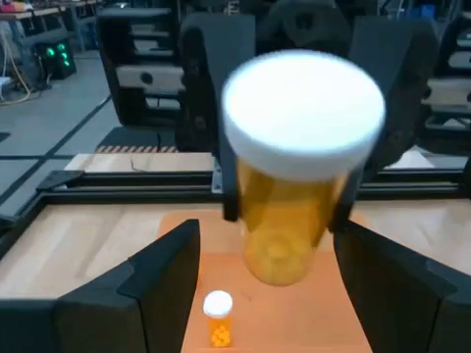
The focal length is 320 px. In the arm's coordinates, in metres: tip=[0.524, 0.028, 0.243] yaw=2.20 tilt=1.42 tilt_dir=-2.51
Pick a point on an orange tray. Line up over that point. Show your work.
Orange tray: pixel (292, 319)
Spot straight below the gripper: below the picture
Error right in the picture ≈ 0.044 m
Error up in the picture ≈ 0.146 m
Picture right, in the arm's axes = (cos(yaw), sin(yaw)) = (cos(2.20), sin(2.20)) = (-0.589, 0.808)
Picture up, in the arm's axes = (-sin(yaw), cos(yaw)) = (-0.808, -0.589)
Move = error right · picture right + error up · picture up = 0.044 · (-0.589, 0.808) + 0.146 · (-0.808, -0.589) = (-0.144, -0.050) m
Goal = tip + move = (0.524, 0.028) + (-0.144, -0.050) = (0.380, -0.022) m
Distance to move = √((-0.144)² + (-0.050)²) = 0.152 m
Lined up before moving (within 0.02 m)? 0.152 ≥ 0.02, so no
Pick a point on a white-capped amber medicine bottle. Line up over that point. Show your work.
White-capped amber medicine bottle: pixel (303, 107)
Spot straight below the gripper: below the picture
Error right in the picture ≈ 0.001 m
Error up in the picture ≈ -0.038 m (as if seen from straight overhead; perspective puts the point's pixel above the landing spot)
Picture right, in the arm's axes = (cos(yaw), sin(yaw)) = (cos(2.20), sin(2.20)) = (-0.589, 0.808)
Picture up, in the arm's axes = (-sin(yaw), cos(yaw)) = (-0.808, -0.589)
Move = error right · picture right + error up · picture up = 0.001 · (-0.589, 0.808) + (-0.038) · (-0.808, -0.589) = (0.030, 0.023) m
Goal = tip + move = (0.524, 0.028) + (0.030, 0.023) = (0.554, 0.051) m
Distance to move = √(0.030² + 0.023²) = 0.038 m
Lined up before moving (within 0.02 m)? 0.038 ≥ 0.02, so no
